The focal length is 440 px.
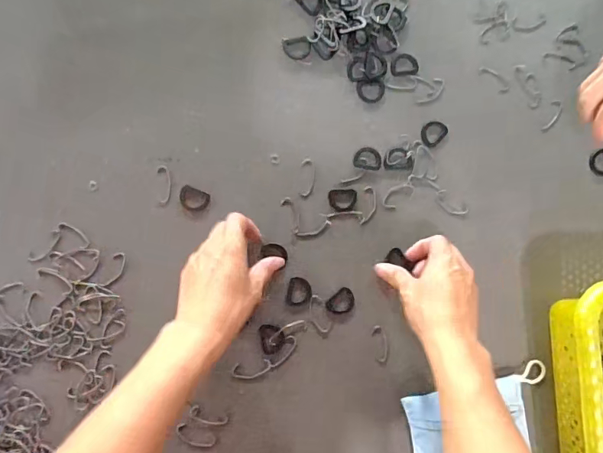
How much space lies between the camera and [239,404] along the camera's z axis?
1.407ft

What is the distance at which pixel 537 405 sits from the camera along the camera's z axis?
457 mm

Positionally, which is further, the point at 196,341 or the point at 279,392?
the point at 279,392

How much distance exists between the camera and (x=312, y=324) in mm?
442

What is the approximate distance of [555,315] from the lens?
1.513 ft

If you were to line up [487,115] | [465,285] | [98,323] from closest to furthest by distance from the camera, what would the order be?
[465,285] → [98,323] → [487,115]

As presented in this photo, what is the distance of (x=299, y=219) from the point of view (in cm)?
45.0

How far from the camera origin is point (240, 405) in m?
0.429

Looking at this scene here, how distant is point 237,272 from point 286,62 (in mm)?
233

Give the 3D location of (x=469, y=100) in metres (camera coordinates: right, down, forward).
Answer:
(0.178, -0.133, 0.470)

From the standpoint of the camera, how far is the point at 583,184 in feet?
1.559

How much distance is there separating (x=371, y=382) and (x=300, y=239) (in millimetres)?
158

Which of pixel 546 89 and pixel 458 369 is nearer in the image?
pixel 458 369

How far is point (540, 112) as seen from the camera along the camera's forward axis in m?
0.479

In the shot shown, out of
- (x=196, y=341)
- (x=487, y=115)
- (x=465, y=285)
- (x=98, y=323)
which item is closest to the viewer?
(x=196, y=341)

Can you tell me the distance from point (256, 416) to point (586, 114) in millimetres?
442

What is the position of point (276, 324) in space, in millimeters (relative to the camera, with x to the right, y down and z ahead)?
(-25, 97, 437)

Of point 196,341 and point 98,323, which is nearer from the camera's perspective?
point 196,341

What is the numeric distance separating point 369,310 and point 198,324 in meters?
0.185

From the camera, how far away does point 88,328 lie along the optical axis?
1.397 feet

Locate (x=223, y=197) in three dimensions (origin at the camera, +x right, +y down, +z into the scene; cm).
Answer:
(-7.9, -3.0, 44.7)

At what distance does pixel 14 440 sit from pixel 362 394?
32.9 centimetres

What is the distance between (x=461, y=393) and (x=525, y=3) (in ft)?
1.375
